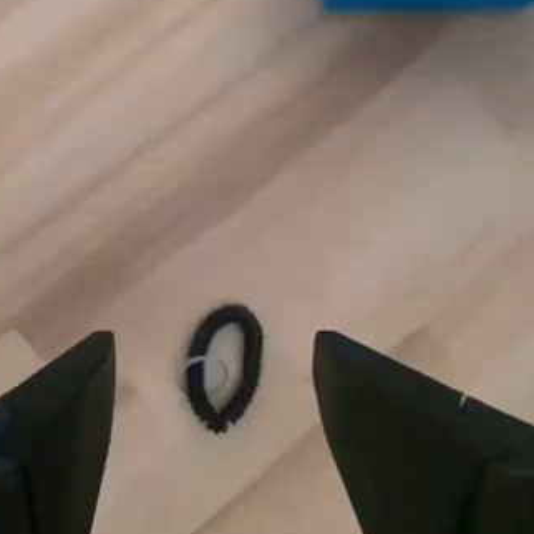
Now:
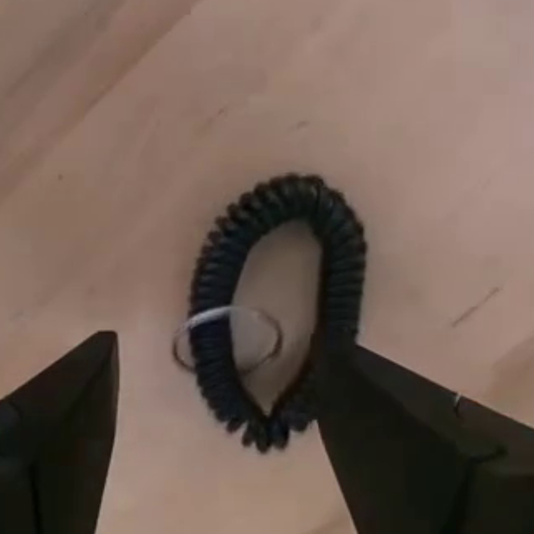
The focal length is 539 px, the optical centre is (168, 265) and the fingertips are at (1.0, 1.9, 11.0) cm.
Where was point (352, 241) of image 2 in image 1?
[257, 333]
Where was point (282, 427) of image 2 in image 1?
[224, 420]
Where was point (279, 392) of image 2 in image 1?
[225, 402]
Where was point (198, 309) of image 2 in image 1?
[190, 358]
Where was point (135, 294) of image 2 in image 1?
[158, 353]
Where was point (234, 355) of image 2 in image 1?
[204, 382]
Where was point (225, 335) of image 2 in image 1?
[201, 371]
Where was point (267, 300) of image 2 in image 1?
[221, 358]
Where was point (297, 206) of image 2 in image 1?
[234, 317]
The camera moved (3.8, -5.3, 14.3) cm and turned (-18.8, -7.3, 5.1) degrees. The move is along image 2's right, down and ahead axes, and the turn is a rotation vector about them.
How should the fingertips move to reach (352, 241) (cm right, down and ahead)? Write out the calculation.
Same point in image 1: (257, 333)
Lens distortion: small
With the camera's turn undone = (257, 333) rotated by (18.8, 7.3, -5.1) degrees = (330, 142)
Parallax in y = 142 - 241 = -99 px
Pixels from centre = 142 - 265 = -123 px
Depth = (focal length * move down - pixels from centre * move ahead) / parallax = (539 * (-5.3) - (-123) * 14.3) / (-99) = (-2856.7 - (-1758.9)) / (-99) = -1097.8 / (-99) = 11.1 cm
Right of the camera = (x - centre x) * depth / focal length = (352 - 168) * 11.1 / 539 = 3.8 cm
Down from the camera = (y - centre y) * depth / focal length = (241 - 265) * 11.1 / 539 = -0.5 cm
From the fingertips = (right, down, depth) - fingertips = (3.8, -0.5, 11.1) - (1.0, 1.9, 11.0) = (2.8, -2.4, 0.1) cm
Between the fingers? no
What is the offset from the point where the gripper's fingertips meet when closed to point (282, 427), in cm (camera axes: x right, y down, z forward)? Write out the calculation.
Same point in image 1: (224, 420)
Lens distortion: small
With the camera's turn undone = (224, 420) rotated by (18.8, 7.3, -5.1) degrees = (297, 232)
Parallax in y = 232 - 427 = -195 px
Pixels from centre = 232 - 265 = -33 px
Depth = (focal length * move down - pixels from centre * move ahead) / parallax = (539 * (-5.3) - (-33) * 14.3) / (-195) = (-2856.7 - (-471.9)) / (-195) = -2384.8 / (-195) = 12.2 cm
Right of the camera = (x - centre x) * depth / focal length = (282 - 168) * 12.2 / 539 = 2.6 cm
Down from the camera = (y - centre y) * depth / focal length = (427 - 265) * 12.2 / 539 = 3.7 cm
From the fingertips = (right, down, depth) - fingertips = (2.6, 3.7, 12.2) - (1.0, 1.9, 11.0) = (1.6, 1.8, 1.2) cm
Between the fingers? no
